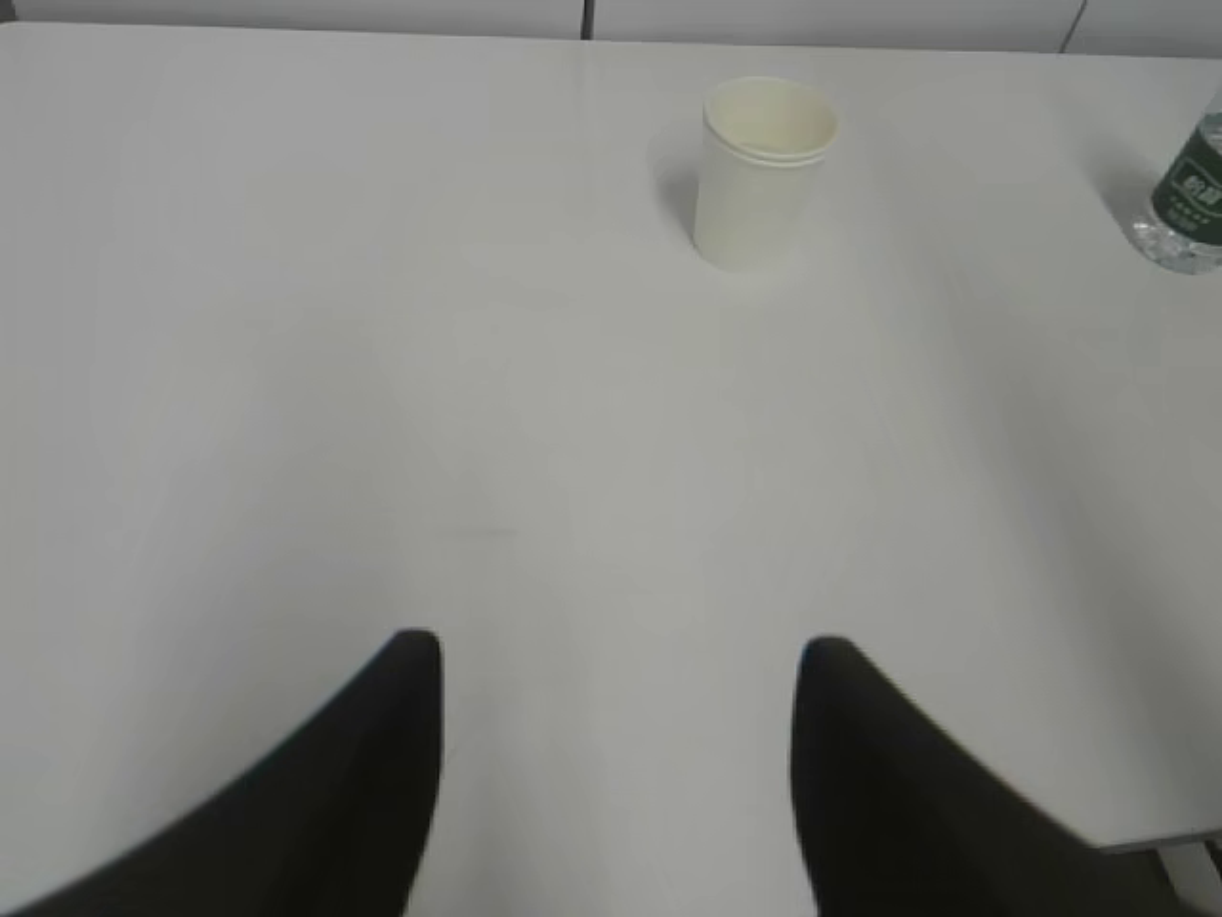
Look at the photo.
Question: What is the maximum extent of the cup at (770, 128)? Round it. Write numbers in words.
Answer: Four inches

Question: open gripper how much for the cup at (770, 128)? Round it. Write numbers in words.
Answer: Two inches

